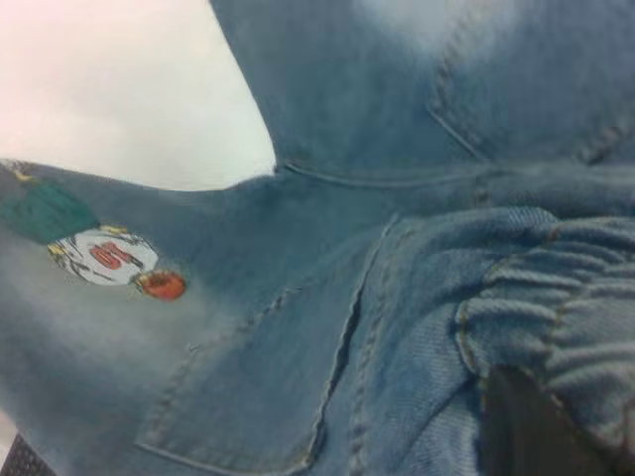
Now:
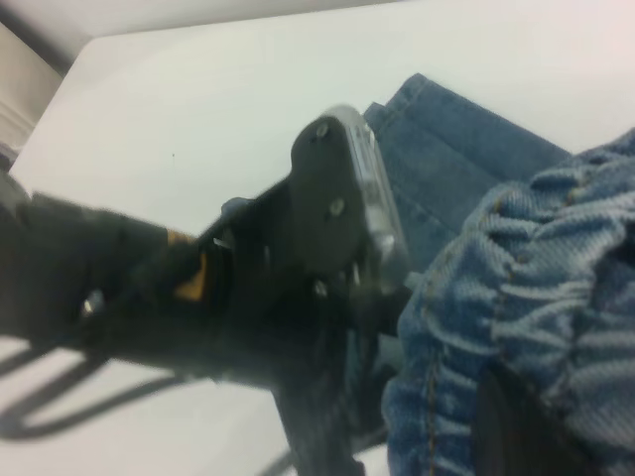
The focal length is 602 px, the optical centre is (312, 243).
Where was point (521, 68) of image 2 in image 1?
out of view
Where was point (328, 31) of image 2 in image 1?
out of view
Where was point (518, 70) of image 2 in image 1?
out of view
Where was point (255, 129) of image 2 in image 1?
out of view
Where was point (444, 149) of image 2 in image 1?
out of view
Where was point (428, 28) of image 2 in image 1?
out of view
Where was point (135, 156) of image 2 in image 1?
out of view
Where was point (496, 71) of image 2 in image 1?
out of view
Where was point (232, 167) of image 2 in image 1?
out of view
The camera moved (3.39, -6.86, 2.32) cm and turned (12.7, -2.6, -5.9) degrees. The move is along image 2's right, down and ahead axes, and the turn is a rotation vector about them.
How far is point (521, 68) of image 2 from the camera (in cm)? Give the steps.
Match in image 1: out of view, so can't triangulate
Depth ≈ 39.5 cm
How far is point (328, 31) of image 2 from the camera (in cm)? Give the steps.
Match in image 1: out of view, so can't triangulate
Depth ≈ 54.1 cm
